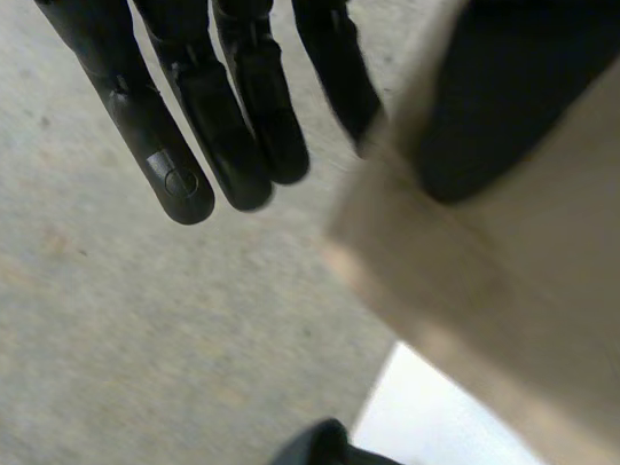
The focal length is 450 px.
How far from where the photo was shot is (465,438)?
308 mm

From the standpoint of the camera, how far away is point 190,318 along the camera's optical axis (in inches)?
20.74

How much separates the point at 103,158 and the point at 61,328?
0.658 feet

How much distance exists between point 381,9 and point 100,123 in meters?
0.37

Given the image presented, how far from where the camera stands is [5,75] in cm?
51.7

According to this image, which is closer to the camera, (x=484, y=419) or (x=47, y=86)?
(x=484, y=419)

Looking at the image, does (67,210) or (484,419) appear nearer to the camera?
(484,419)

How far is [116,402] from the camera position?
51.7cm

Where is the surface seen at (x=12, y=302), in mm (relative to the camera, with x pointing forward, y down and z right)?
(510, 80, -338)

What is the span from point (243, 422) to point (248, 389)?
0.122 feet

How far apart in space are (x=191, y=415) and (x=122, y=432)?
80 mm

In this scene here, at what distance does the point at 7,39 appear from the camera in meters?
0.52

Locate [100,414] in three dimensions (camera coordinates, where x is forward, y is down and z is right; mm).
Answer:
(515, 207, -239)

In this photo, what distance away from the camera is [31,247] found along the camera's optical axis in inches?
20.22

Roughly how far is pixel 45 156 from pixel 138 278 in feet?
0.59

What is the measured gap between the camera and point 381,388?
51.7 cm

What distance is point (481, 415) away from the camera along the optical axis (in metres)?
0.30

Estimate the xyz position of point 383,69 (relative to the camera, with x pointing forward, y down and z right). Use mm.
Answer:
(556, -204, 92)

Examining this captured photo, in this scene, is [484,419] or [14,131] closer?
[484,419]

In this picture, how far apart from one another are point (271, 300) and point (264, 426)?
0.481 ft

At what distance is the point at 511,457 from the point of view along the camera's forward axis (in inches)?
10.14
